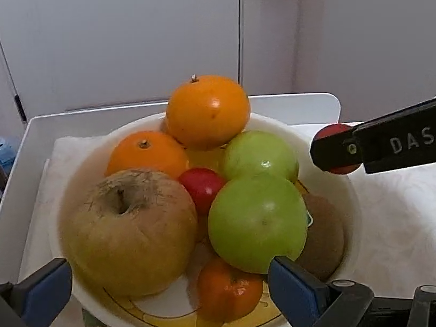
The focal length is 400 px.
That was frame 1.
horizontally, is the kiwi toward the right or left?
Right
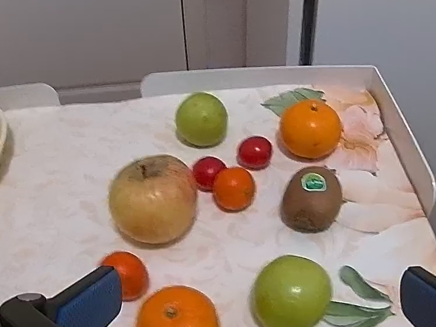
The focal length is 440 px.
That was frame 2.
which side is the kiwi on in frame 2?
Right
